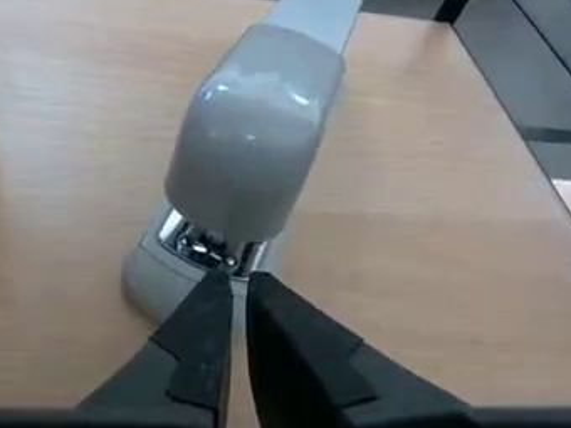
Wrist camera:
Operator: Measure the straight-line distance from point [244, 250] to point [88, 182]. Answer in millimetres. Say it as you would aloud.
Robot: Forty-nine millimetres.
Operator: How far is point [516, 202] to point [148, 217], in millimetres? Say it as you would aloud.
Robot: One hundred twenty-two millimetres.
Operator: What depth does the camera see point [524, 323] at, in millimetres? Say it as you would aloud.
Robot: One hundred sixty millimetres.
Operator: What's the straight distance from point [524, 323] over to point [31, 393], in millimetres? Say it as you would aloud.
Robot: One hundred twenty-eight millimetres.
